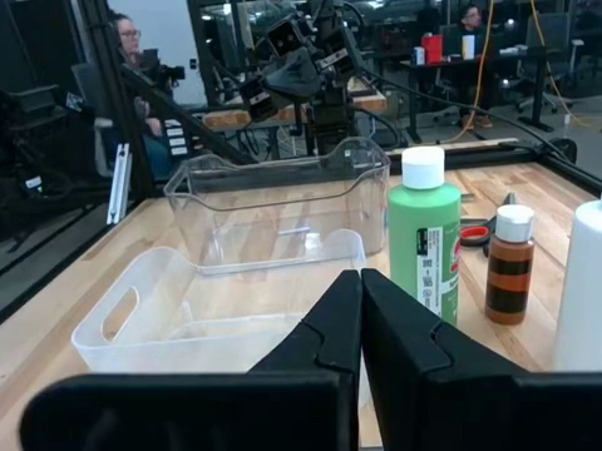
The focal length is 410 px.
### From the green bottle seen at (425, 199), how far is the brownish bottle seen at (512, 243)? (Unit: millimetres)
108

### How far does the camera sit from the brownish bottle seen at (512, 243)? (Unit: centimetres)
31.8

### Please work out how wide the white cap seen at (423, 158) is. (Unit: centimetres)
2.6

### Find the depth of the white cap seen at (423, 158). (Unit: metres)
0.257

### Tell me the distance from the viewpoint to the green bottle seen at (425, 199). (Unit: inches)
10.1

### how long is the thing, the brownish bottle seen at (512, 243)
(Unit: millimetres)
102

